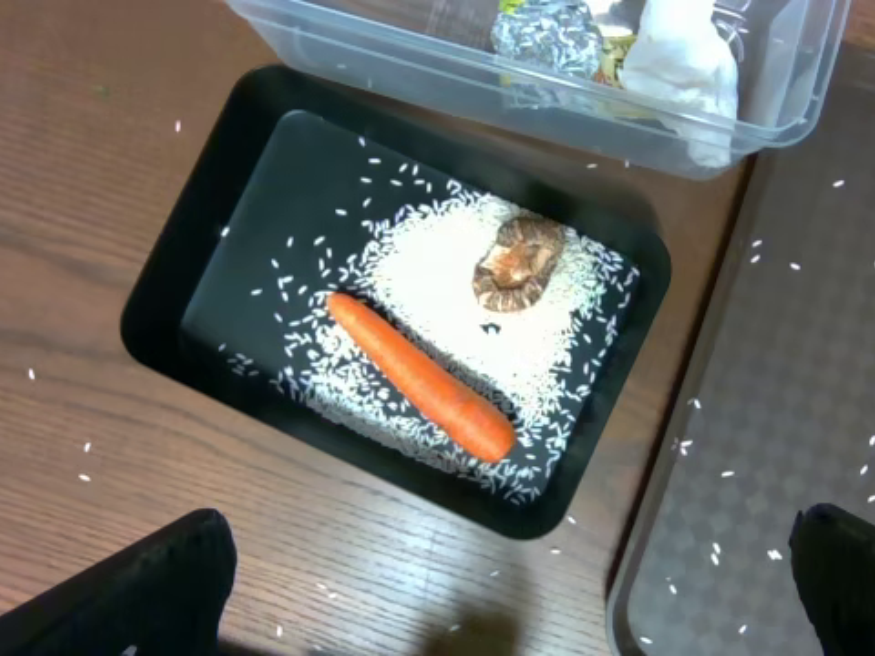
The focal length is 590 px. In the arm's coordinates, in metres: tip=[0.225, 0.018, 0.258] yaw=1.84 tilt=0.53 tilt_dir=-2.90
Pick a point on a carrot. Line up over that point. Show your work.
Carrot: at (447, 401)
Spot straight below the gripper: (505, 420)
Offset right in the image ≈ -0.033 m
Offset up in the image ≈ 0.010 m
Image right, in the arm's axes = (cos(yaw), sin(yaw)) = (cos(1.84), sin(1.84)) = (-0.266, 0.964)
Image up, in the arm's axes = (-sin(yaw), cos(yaw)) = (-0.964, -0.266)
Move = offset right × image right + offset up × image up = -0.033 × (-0.266, 0.964) + 0.010 × (-0.964, -0.266) = (-0.001, -0.034) m
Target = tip + move = (0.225, 0.018) + (-0.001, -0.034) = (0.224, -0.016) m
Distance to move = √((-0.001)² + (-0.034)²) = 0.034 m
Lined up already (within 0.02 m)? 0.034 ≥ 0.02, so no
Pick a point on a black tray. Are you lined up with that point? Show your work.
Black tray: at (277, 92)
Spot straight below the gripper: (505, 420)
Offset right in the image ≈ -0.142 m
Offset up in the image ≈ 0.198 m
Image right, in the arm's axes = (cos(yaw), sin(yaw)) = (cos(1.84), sin(1.84)) = (-0.266, 0.964)
Image up, in the arm's axes = (-sin(yaw), cos(yaw)) = (-0.964, -0.266)
Move = offset right × image right + offset up × image up = -0.142 × (-0.266, 0.964) + 0.198 × (-0.964, -0.266) = (-0.153, -0.190) m
Target = tip + move = (0.225, 0.018) + (-0.153, -0.190) = (0.072, -0.172) m
Distance to move = √((-0.153)² + (-0.190)²) = 0.244 m
Lined up (within 0.02 m)? 0.244 ≥ 0.02, so no
